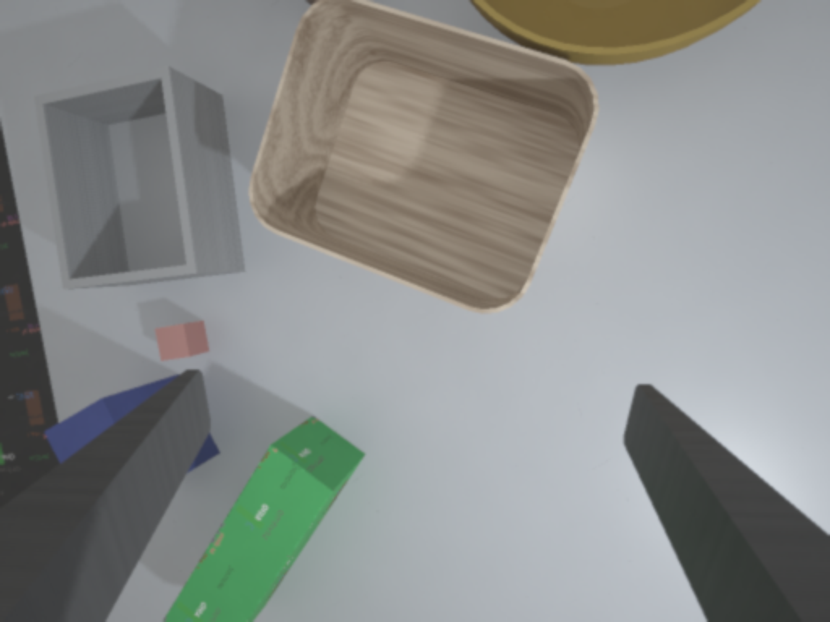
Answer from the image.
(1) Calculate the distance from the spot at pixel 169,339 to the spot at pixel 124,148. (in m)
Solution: 0.15 meters
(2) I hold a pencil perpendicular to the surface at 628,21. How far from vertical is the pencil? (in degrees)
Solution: 39°
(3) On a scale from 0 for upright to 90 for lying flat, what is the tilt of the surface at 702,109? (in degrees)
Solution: 90°
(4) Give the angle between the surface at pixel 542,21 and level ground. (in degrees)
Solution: 44°
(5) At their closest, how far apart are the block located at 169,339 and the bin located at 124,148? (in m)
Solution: 0.03 meters
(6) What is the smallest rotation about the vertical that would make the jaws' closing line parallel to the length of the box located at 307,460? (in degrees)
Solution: 59°
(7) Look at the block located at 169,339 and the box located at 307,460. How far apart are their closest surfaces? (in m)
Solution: 0.09 meters
